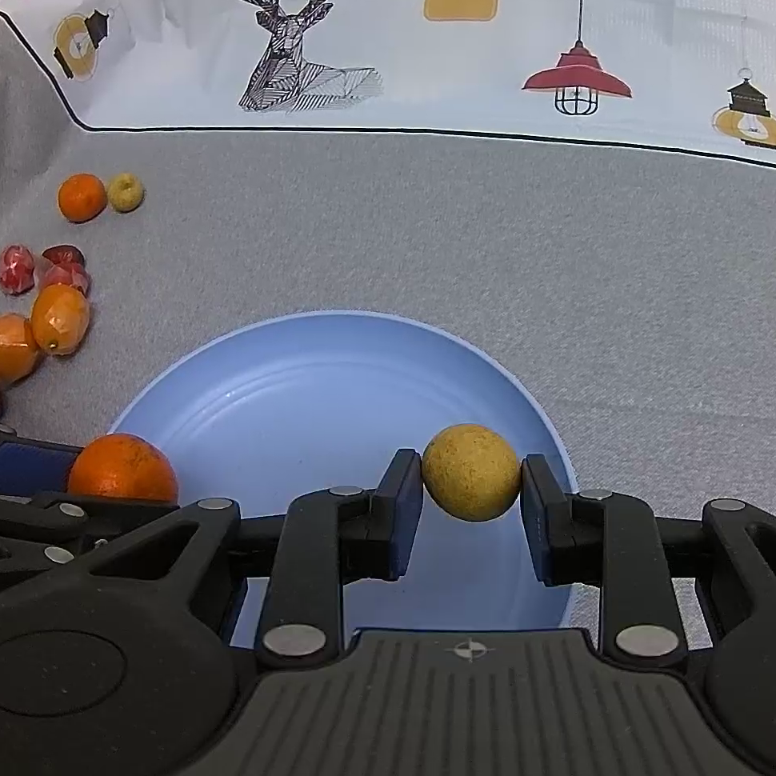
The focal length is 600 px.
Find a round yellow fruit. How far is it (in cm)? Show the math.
Pixel: (472, 473)
Edges: (471, 424), (471, 522)
Size in pixels = 522 - 424 = 98 px
Actual size ≈ 2.4 cm
Distance from the camera = focal length * actual size / size in pixels = 600 * 2.4 / 98 = 14.7 cm
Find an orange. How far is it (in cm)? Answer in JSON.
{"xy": [124, 469], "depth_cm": 15.5}
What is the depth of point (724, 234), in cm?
32.9
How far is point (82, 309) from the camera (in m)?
0.281
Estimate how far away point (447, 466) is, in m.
0.136
